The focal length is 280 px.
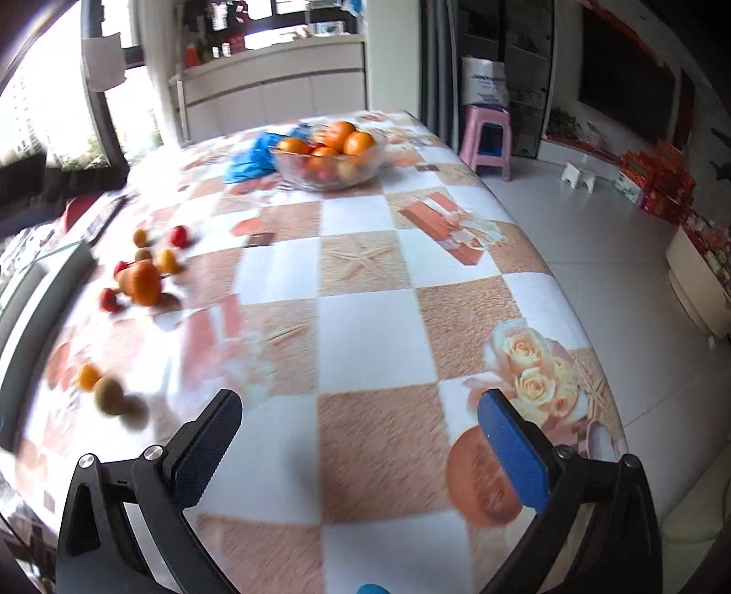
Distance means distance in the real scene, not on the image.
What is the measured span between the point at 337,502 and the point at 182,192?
0.43 metres

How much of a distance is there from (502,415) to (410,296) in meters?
0.10

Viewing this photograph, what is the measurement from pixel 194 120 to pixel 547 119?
2475 mm

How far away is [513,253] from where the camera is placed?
19.2 centimetres

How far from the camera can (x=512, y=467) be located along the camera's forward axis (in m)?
0.07

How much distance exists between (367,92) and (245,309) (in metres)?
1.58

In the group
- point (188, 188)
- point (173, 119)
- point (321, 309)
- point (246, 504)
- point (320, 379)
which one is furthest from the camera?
point (173, 119)

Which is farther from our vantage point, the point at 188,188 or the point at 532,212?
the point at 532,212

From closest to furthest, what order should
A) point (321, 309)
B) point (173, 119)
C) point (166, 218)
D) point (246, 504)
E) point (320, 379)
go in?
point (246, 504) < point (320, 379) < point (321, 309) < point (166, 218) < point (173, 119)

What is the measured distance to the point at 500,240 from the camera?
0.20 m

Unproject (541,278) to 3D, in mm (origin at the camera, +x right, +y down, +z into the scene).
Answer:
(134, -24, 173)

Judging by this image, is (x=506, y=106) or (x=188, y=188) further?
(x=506, y=106)

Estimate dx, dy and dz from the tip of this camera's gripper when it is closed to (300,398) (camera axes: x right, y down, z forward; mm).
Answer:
(-31, 8, 8)

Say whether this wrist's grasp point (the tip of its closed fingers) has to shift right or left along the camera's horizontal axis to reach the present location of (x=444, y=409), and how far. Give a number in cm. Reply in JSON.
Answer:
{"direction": "right", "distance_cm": 4.1}

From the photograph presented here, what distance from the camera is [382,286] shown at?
183 millimetres

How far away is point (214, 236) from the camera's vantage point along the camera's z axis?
0.24 meters

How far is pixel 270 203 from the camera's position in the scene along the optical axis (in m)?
0.27

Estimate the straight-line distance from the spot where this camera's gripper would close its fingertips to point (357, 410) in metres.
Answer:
0.01

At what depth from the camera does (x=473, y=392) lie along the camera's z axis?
5.18 inches

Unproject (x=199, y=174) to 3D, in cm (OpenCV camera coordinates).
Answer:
(-26.3, -22.6, 36.8)

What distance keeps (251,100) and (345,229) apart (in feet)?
5.22

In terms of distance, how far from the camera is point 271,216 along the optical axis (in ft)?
0.82

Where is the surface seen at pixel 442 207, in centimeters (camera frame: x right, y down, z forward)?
(7.7, -9.6, 23.8)

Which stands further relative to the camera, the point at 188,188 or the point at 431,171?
the point at 188,188

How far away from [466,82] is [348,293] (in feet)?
5.42

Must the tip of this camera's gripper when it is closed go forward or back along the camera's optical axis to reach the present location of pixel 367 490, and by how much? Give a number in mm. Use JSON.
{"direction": "back", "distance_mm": 23}

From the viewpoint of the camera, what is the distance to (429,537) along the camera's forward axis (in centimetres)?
8.9
